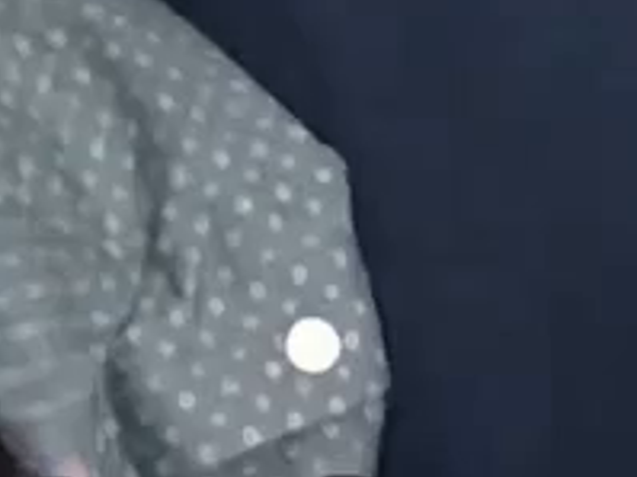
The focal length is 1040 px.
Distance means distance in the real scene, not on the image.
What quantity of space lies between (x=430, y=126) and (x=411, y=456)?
0.240 ft

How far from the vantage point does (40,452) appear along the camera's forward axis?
0.613ft

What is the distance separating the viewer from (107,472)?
0.651ft

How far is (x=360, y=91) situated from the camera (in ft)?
0.785

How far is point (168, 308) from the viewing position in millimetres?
214

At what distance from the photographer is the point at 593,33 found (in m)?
0.202

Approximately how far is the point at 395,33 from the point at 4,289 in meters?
0.099

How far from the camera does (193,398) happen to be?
0.686ft

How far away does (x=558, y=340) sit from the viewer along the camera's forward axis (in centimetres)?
21.3

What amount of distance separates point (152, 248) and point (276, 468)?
2.11 inches

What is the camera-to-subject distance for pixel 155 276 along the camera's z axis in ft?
0.708

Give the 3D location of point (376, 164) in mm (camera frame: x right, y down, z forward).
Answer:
(11, -16, 239)

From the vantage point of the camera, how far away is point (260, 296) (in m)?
0.222

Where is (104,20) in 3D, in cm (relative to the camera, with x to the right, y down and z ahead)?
(-5.0, -5.0, 24.0)

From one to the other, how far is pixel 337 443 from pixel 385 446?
0.024 m

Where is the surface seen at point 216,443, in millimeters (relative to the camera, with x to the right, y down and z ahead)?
(-21, 42, 209)
